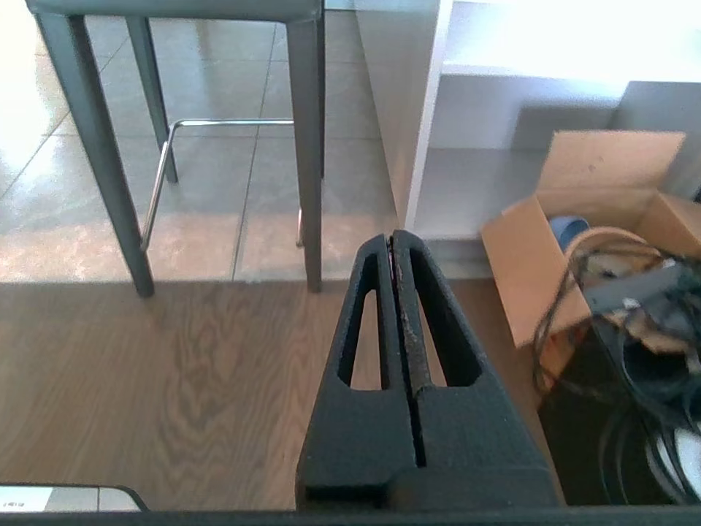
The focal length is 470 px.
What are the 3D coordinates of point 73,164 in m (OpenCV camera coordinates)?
(-0.743, -0.266, 1.269)

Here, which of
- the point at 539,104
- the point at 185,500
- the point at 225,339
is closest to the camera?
the point at 185,500

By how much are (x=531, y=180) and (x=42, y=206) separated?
116.6 centimetres

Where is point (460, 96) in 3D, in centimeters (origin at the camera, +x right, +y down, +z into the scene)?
(25.7, -38.8, 109.3)

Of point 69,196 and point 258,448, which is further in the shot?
point 69,196

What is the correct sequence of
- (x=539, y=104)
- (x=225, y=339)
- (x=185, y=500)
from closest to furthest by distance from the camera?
(x=185, y=500)
(x=225, y=339)
(x=539, y=104)

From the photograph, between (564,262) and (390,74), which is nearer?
(564,262)

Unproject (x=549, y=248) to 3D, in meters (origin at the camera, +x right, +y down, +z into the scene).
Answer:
(0.333, -0.024, 0.780)

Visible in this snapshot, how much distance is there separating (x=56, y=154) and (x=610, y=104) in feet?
4.738

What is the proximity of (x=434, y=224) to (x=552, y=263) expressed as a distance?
0.869 feet

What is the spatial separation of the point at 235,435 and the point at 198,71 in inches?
56.11

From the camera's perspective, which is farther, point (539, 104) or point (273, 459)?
point (539, 104)

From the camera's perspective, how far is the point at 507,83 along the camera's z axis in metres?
1.073

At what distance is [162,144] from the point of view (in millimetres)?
1145

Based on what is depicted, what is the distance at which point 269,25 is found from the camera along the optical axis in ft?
6.858

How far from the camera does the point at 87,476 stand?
0.705 meters

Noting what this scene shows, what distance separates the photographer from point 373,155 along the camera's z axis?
4.460 feet

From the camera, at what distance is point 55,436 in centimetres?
74.1

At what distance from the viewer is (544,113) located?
112.3cm

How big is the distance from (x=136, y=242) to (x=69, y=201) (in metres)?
0.433

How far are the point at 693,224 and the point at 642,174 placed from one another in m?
0.124

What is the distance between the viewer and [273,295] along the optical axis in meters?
0.965

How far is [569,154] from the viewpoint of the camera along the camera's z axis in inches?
32.46
